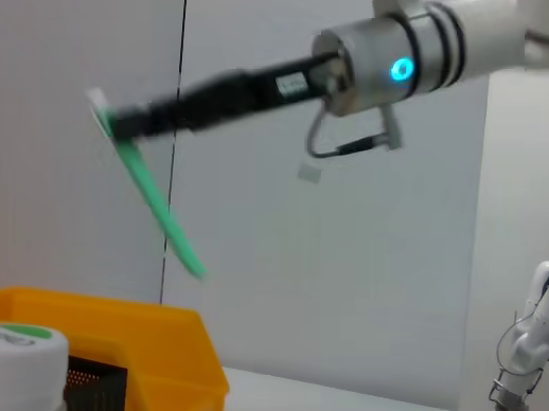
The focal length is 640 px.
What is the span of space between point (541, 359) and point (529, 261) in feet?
2.40

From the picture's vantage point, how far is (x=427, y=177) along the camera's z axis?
779 millimetres

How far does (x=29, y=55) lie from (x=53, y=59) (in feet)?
0.12

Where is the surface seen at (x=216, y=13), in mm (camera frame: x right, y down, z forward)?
(-77, -256, 867)

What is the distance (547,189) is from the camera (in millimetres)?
2407

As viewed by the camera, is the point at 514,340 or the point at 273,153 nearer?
the point at 273,153

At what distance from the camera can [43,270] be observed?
64.5 cm

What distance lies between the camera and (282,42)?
840 millimetres

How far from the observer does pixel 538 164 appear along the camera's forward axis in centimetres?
241.9

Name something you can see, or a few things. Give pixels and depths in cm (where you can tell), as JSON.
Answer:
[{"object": "bin", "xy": [127, 360], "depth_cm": 39.8}, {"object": "long green art knife", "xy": [163, 216]}]

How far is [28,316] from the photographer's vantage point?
55.4 cm

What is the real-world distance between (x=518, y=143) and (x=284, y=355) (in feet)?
6.24

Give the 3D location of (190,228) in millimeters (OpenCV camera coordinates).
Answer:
(-113, 31, 859)

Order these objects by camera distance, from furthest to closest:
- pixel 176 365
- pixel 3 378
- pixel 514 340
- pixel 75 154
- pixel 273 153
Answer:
1. pixel 514 340
2. pixel 273 153
3. pixel 75 154
4. pixel 176 365
5. pixel 3 378

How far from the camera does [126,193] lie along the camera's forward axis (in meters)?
0.78

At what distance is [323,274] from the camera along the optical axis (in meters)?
0.80

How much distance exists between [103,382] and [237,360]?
48.4 centimetres

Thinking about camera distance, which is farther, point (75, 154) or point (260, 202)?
point (260, 202)
